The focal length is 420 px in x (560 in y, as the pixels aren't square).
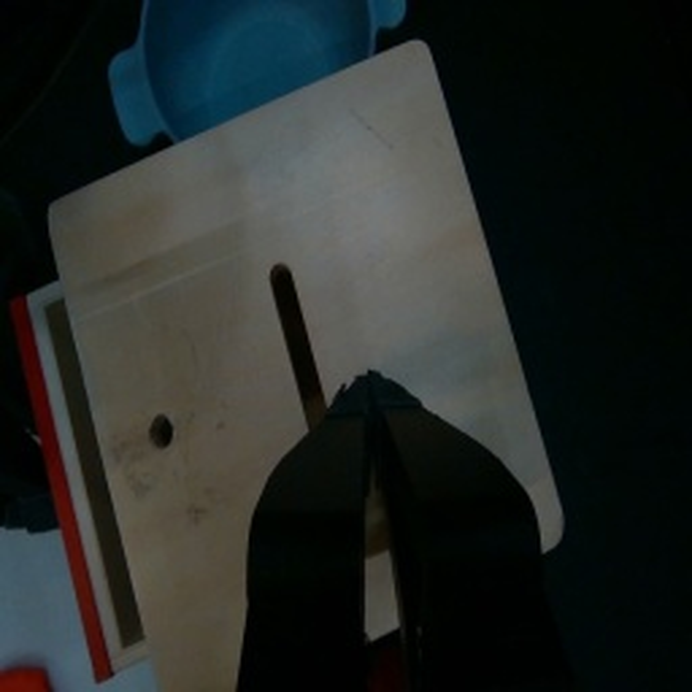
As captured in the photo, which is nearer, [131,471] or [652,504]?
[131,471]

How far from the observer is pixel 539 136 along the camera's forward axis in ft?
0.816

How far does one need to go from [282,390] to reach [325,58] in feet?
0.538

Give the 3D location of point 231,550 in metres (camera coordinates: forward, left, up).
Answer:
(0.136, 0.036, -0.049)

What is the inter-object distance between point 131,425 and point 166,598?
0.043m

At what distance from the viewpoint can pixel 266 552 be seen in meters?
0.071

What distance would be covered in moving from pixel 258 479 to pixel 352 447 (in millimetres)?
53

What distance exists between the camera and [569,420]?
0.784ft

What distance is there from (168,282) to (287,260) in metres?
0.040

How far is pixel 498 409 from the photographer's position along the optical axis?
137mm

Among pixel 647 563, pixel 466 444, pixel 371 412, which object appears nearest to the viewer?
pixel 466 444

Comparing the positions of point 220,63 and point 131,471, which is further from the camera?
point 220,63

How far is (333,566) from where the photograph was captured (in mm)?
71

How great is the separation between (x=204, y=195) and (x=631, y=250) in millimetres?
239

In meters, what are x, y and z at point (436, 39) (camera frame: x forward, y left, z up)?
(0.251, -0.056, 0.138)

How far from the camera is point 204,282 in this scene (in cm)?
14.0

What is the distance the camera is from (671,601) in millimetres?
233

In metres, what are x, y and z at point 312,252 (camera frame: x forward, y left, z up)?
(0.141, 0.010, 0.023)

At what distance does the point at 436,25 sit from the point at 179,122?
0.512 ft

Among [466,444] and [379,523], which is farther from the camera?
[379,523]

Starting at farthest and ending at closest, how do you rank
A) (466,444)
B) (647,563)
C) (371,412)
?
(647,563) → (371,412) → (466,444)

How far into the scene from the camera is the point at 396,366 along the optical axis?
0.139 metres

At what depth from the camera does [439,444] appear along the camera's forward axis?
93mm
